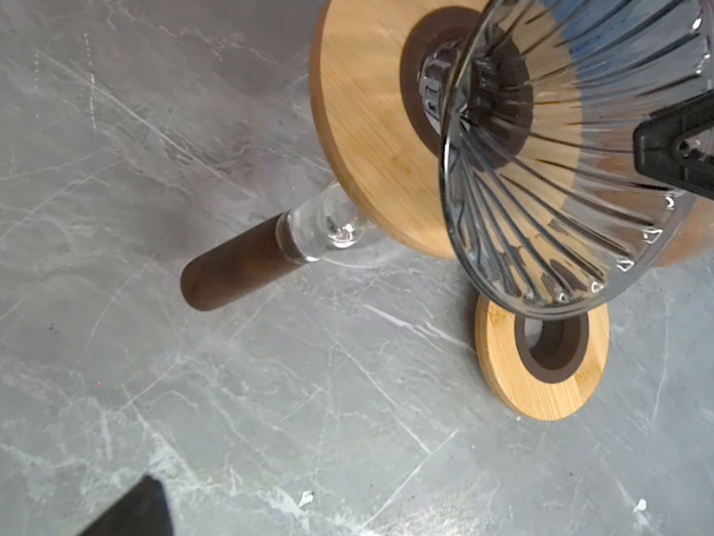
1. In this picture, how far from the camera is point (220, 51)?
a. 0.554m b. 0.087m c. 0.299m d. 0.162m
c. 0.299m
2. What's the distance from my viewpoint to point (633, 235)?
a. 0.047m b. 0.196m c. 0.023m d. 0.096m
b. 0.196m
3. I need to know which is nearer the camera, point (304, 510) or point (543, 283).
a. point (543, 283) b. point (304, 510)
a. point (543, 283)
